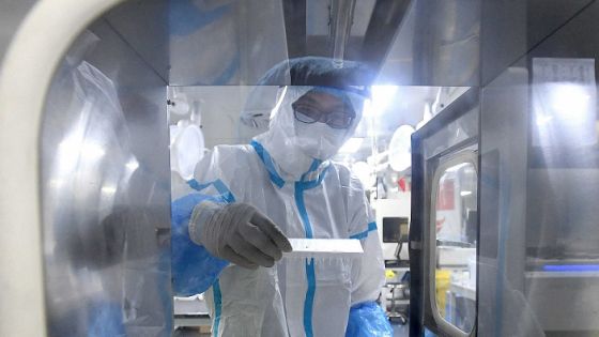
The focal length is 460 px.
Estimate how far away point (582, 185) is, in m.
0.790
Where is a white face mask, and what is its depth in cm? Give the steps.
Position in the image: (319, 139)
Opposite edges: (295, 134), (342, 144)
Size in pixels = sqrt((342 - 295)**2 + (144 - 134)**2) = 48 px
Real size ~ 10.9 cm
Depth = focal length * real size / size in pixels = 460 * 10.9 / 48 = 104.5 cm
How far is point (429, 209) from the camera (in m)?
1.352
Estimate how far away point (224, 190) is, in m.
0.959
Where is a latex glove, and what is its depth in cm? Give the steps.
Position in the image: (237, 234)
Opposite edges: (192, 217), (290, 250)
Size in pixels = sqrt((290 - 192)**2 + (250 - 217)**2) = 103 px
Real size ~ 19.9 cm
Depth = focal length * real size / size in pixels = 460 * 19.9 / 103 = 88.9 cm
